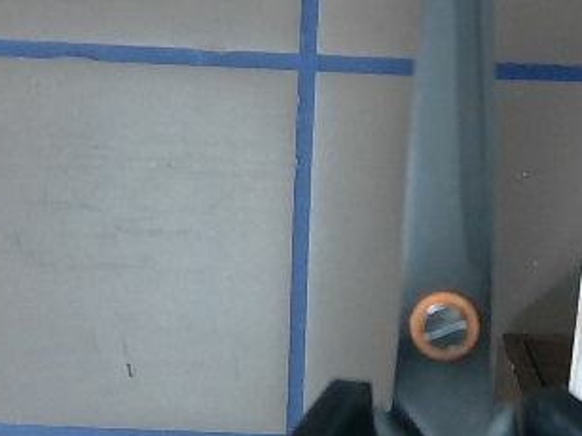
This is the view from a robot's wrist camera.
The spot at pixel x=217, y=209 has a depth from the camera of 53 cm.
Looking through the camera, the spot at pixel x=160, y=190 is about 53 cm away.
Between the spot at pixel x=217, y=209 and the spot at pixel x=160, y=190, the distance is 4 cm.
